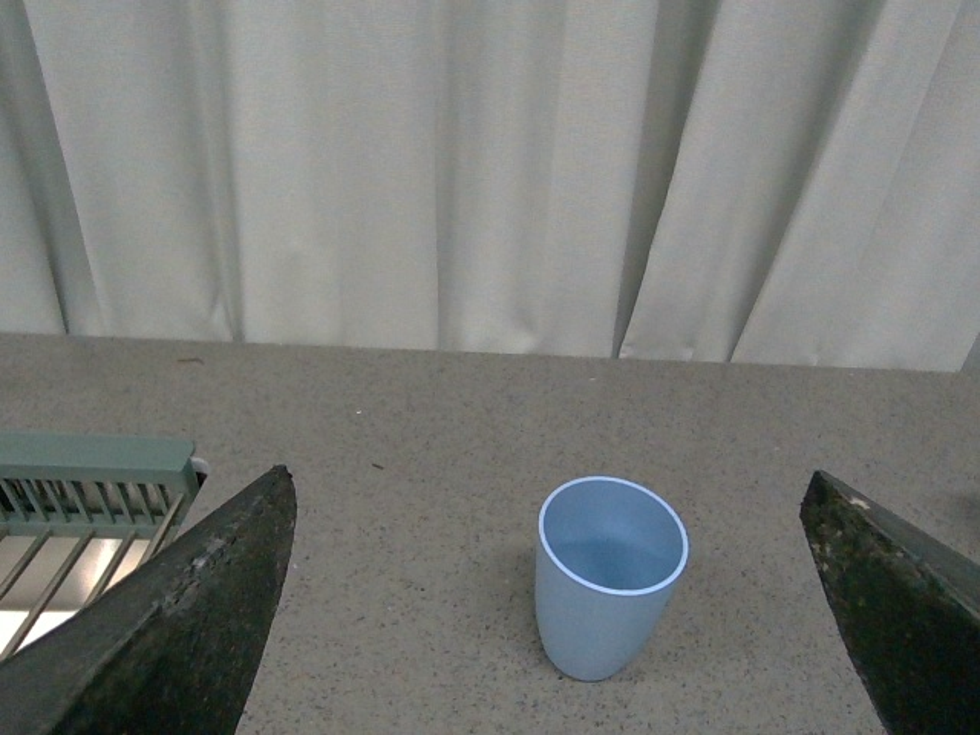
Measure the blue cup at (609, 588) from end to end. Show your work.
True size ~ 11.2 cm
Opposite edges: (603, 677), (617, 480)
Apparent size = sqrt((617 - 603)**2 + (677 - 480)**2) = 197 px
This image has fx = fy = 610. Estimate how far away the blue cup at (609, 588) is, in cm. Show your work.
Depth = focal length * true size / apparent size = 610 * 11.2 / 197 = 34.7 cm
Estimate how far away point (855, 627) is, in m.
0.09
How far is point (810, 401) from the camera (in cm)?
62.0
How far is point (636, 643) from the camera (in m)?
0.33
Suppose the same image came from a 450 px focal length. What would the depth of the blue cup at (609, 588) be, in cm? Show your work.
Depth = focal length * true size / apparent size = 450 * 11.2 / 197 = 25.6 cm
